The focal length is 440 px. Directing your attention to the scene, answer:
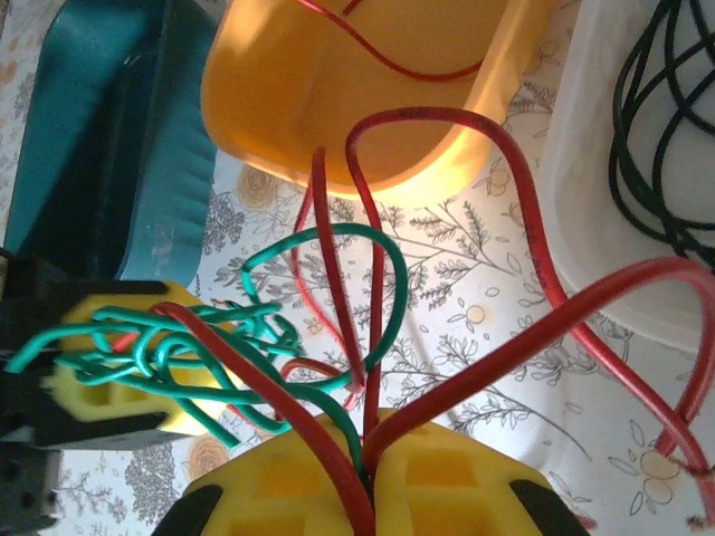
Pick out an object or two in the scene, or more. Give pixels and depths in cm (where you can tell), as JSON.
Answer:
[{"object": "red cable", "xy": [425, 112]}, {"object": "white bin", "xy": [592, 235], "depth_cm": 19.2}]

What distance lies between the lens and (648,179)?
0.183 meters

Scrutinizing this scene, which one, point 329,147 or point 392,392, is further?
point 329,147

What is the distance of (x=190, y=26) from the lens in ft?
0.935

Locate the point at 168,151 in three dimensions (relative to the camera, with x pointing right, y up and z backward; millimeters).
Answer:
(-124, 75, -279)

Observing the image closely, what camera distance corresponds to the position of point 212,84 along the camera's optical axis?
23.9 cm

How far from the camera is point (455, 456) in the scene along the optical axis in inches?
2.81

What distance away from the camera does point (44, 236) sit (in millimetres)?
352

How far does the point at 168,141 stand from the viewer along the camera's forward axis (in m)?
0.278

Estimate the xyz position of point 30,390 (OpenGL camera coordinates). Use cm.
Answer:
(-10.6, -3.9, -13.8)

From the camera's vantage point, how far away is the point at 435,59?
24.2 centimetres

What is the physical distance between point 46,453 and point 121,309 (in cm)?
6.6

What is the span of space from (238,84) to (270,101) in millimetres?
24

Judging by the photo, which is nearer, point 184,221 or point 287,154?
point 287,154

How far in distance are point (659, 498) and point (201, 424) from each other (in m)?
0.177

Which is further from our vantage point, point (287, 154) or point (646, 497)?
point (287, 154)

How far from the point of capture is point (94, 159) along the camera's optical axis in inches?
15.06

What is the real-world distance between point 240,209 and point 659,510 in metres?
0.278
